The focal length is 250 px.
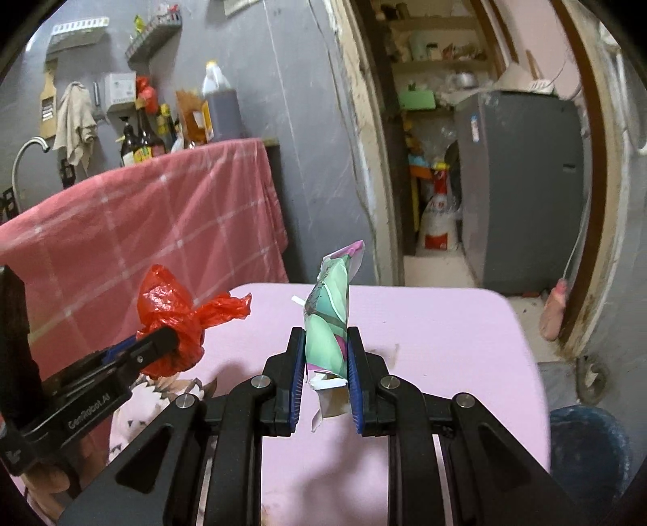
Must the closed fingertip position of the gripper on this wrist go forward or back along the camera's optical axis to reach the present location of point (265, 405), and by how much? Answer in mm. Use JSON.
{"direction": "back", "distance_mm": 58}

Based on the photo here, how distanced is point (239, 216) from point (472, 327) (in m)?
0.429

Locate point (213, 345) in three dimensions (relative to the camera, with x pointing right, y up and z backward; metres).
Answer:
(-0.141, -0.099, -0.293)

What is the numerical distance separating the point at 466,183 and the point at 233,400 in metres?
1.285

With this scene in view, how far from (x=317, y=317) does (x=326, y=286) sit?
0.020m

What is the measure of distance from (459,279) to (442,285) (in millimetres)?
105

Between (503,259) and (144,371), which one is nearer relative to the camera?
(144,371)

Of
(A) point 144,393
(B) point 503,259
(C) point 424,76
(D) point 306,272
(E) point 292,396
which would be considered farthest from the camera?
(C) point 424,76

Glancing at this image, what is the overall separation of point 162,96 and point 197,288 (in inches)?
31.04

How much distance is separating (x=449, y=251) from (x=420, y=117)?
0.893 metres

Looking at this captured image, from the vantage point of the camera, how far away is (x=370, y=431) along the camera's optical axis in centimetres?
6.5

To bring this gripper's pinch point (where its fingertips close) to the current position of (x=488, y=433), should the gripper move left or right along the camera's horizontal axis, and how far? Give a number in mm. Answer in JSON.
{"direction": "right", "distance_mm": 49}

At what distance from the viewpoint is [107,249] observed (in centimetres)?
22.8

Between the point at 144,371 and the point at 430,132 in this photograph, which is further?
the point at 430,132

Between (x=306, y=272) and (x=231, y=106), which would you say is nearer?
(x=231, y=106)

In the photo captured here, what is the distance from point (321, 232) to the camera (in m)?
0.654

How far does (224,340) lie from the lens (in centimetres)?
30.0

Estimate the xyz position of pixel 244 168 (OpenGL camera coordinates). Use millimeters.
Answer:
(-156, 206, -458)

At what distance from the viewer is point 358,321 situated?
0.949ft

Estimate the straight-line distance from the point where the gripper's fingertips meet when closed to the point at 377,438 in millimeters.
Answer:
104

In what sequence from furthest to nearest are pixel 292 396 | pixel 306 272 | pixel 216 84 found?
pixel 306 272, pixel 216 84, pixel 292 396

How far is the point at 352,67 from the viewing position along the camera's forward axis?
0.417 metres

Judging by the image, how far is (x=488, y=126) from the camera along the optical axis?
23.69 inches

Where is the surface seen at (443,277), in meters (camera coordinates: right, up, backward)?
(0.620, -0.041, -1.148)

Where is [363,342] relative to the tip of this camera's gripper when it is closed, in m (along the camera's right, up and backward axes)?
(0.045, -0.042, -0.126)

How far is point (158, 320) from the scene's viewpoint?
0.497 feet

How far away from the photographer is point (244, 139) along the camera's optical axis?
0.458m
